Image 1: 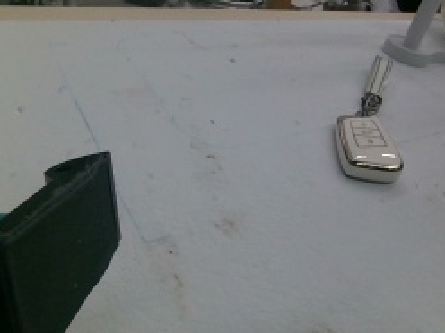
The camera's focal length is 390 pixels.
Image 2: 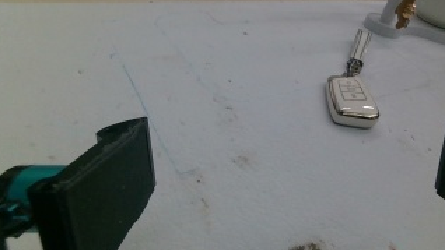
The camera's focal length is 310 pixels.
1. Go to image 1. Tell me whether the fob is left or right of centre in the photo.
right
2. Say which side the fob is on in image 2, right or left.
right
